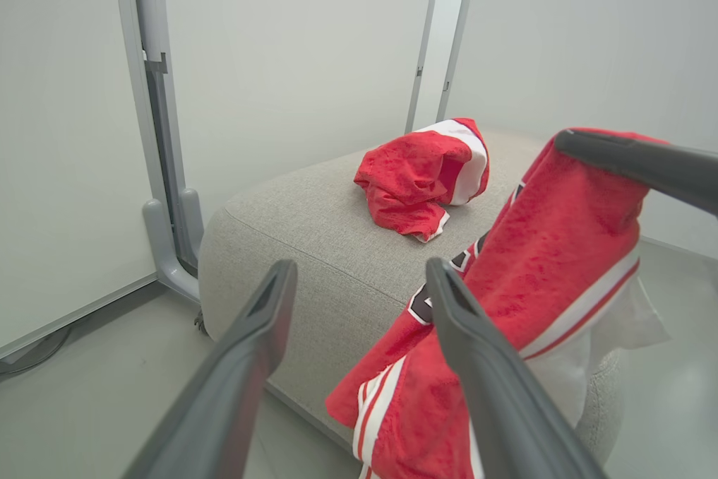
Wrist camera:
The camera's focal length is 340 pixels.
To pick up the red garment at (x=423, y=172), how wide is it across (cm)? 15.3
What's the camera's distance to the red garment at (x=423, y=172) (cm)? 38.3
